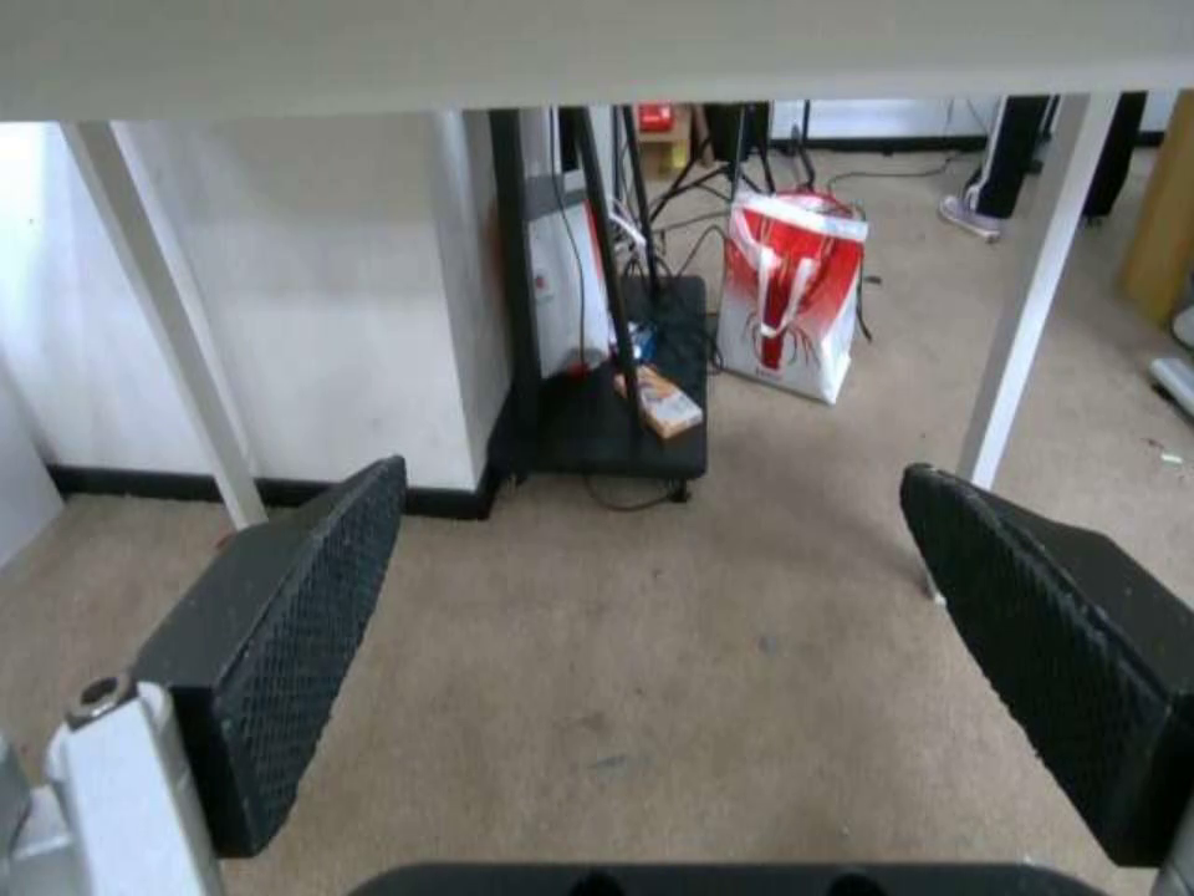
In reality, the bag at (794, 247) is 27 centimetres wide.
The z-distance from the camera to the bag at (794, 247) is 124 centimetres.
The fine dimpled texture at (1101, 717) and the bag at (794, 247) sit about 126 centimetres from each other.
